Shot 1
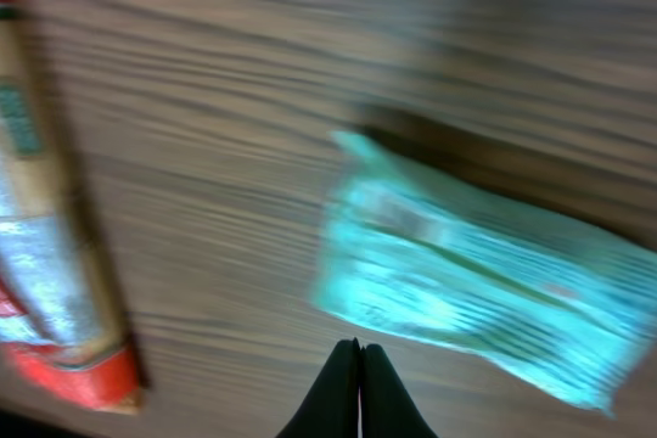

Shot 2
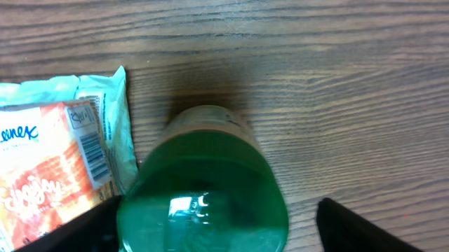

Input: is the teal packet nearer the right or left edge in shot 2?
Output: left
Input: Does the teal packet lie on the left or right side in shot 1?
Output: right
